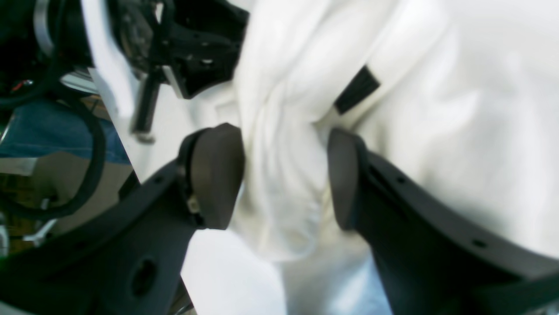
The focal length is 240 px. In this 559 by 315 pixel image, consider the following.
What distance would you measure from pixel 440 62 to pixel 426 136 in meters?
0.044

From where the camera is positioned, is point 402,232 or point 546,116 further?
point 546,116

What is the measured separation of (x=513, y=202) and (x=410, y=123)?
0.066 metres

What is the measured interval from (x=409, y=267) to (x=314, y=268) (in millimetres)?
123

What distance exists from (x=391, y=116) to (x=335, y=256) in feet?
0.332

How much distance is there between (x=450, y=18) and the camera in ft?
0.469

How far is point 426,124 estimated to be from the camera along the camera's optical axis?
0.141 m

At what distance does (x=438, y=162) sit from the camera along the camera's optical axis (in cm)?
14.1

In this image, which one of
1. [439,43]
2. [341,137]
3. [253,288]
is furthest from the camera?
[253,288]

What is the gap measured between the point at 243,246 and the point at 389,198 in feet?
0.551

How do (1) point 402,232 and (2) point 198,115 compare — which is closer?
(1) point 402,232

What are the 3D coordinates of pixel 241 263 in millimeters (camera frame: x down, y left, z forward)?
(93, 34, 211)

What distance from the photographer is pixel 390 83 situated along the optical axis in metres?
0.144

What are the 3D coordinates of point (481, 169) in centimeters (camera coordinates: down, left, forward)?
(0.7, -11.2, 13.3)

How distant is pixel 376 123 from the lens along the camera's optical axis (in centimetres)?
15.0

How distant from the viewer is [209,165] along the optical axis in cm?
8.2

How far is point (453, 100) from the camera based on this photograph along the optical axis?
0.451 feet

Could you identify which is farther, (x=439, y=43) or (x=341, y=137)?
(x=439, y=43)

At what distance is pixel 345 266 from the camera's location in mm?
166

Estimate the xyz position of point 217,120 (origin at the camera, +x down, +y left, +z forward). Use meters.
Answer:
(-0.036, 0.061, 0.234)

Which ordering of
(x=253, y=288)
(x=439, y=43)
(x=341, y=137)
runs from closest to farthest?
(x=341, y=137)
(x=439, y=43)
(x=253, y=288)

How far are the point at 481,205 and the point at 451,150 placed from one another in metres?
0.033

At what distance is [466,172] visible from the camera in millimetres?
136
